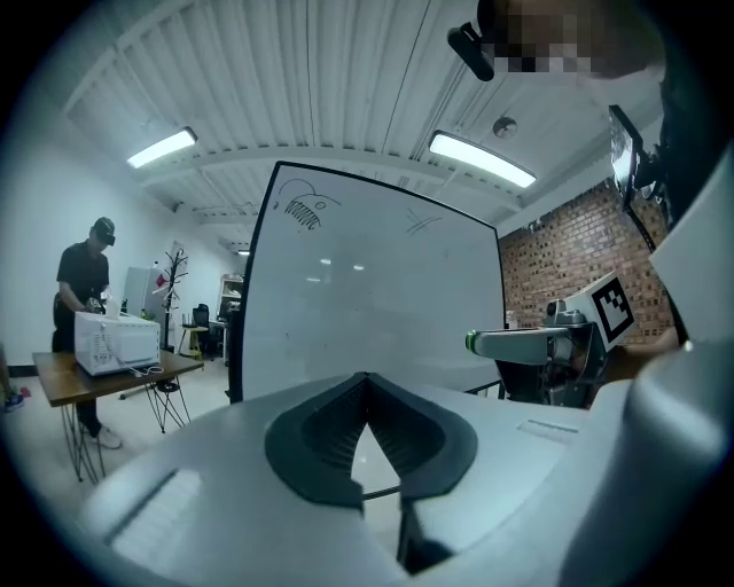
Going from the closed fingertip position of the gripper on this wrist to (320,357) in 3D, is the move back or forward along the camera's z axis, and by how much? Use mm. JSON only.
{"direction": "forward", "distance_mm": 390}

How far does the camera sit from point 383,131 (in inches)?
52.68

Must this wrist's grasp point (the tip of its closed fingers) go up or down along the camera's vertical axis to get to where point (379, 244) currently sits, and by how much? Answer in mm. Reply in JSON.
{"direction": "up", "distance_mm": 221}

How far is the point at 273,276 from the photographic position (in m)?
0.488

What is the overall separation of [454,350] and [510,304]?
2274 millimetres

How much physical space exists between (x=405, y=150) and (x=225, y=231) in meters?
3.953

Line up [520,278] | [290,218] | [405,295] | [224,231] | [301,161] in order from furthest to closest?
[224,231]
[520,278]
[301,161]
[405,295]
[290,218]

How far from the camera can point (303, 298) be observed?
50.8 centimetres

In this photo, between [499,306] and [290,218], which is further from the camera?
[499,306]

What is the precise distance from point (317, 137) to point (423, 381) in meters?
2.204

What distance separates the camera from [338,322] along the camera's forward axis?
53.3cm

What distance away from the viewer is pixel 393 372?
1.852 feet

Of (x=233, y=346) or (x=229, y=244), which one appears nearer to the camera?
(x=233, y=346)

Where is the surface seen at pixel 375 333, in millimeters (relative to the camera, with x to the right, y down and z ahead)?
(29, 140, 564)

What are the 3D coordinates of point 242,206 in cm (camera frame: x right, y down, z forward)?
(-216.8, -147.2, 247.2)

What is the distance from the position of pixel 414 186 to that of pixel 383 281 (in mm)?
2117

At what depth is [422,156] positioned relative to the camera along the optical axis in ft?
5.258

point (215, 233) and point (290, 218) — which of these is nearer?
point (290, 218)

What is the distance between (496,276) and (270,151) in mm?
2345

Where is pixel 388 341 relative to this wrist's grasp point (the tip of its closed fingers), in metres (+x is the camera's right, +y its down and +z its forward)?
(0.065, 0.118, 0.465)

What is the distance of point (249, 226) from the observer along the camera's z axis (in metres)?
2.875

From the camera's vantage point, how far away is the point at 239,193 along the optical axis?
2.136 m

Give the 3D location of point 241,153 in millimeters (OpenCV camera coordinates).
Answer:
(-1402, -1547, 1373)

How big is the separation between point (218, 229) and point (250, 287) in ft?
13.693

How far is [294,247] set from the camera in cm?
51.9

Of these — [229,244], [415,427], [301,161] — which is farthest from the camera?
[229,244]

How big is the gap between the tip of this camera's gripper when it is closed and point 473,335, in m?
0.120
